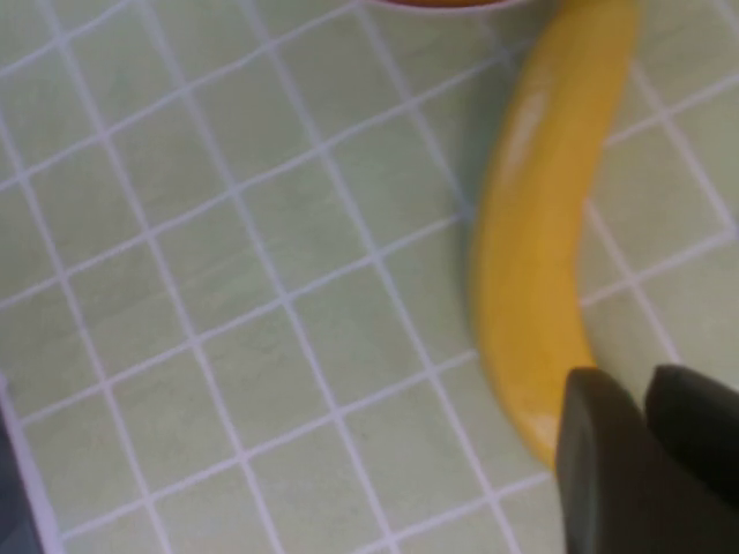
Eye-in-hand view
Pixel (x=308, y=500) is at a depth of 11 inches.
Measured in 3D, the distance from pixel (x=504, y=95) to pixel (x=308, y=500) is 7 inches.
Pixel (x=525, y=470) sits 10 inches from the camera.
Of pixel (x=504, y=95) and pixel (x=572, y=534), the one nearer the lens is pixel (x=572, y=534).
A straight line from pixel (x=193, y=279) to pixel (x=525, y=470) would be 6 inches long.
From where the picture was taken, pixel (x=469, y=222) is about 11 inches away.
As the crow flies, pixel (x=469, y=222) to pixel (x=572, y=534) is 7 inches.
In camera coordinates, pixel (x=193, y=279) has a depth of 11 inches.
